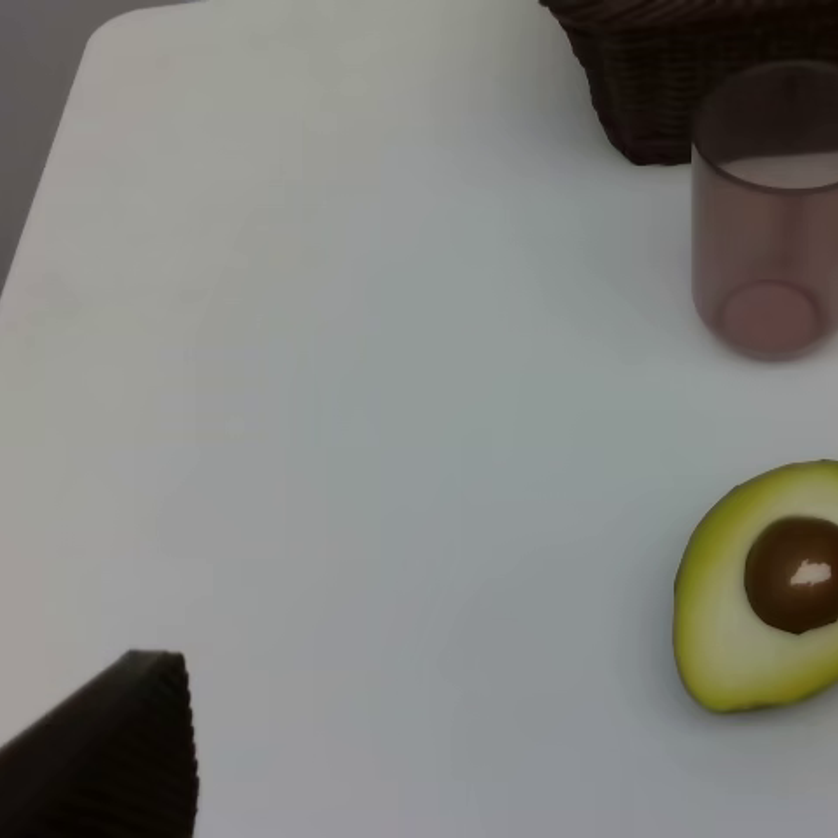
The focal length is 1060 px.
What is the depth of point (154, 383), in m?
0.411
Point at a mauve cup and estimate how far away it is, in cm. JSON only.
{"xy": [793, 135], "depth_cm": 32.6}
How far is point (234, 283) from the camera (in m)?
0.436
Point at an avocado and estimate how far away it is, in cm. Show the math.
Position in the image: (793, 580)
Endpoints: (744, 484), (825, 687)
Size in pixels = sqrt((825 - 744)^2 + (687 - 484)^2) = 219 px
Physical size: about 6.1 cm
Depth = focal length * physical size / size in pixels = 1060 * 6.1 / 219 = 29.5 cm
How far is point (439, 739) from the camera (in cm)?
32.1
